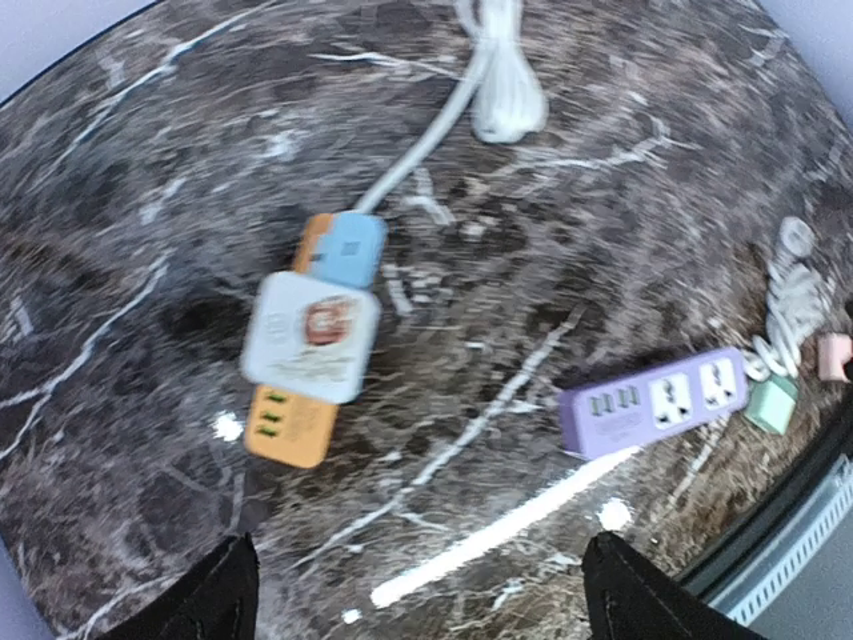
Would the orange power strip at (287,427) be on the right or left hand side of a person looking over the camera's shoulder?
Left
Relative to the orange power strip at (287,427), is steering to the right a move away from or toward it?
Away from
